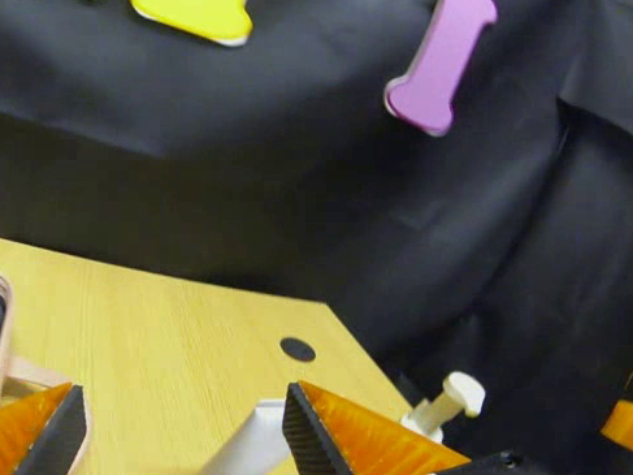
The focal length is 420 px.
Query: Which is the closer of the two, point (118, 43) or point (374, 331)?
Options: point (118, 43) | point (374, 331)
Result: point (118, 43)
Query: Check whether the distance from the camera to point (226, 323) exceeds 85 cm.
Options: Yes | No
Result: No
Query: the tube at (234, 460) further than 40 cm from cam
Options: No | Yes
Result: No
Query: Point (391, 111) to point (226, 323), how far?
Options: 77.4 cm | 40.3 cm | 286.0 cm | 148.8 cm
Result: 40.3 cm
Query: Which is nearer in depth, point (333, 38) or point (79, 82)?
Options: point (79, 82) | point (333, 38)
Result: point (79, 82)
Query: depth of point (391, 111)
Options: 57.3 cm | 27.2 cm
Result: 57.3 cm
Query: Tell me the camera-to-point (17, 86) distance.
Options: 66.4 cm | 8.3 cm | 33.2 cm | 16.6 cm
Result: 33.2 cm
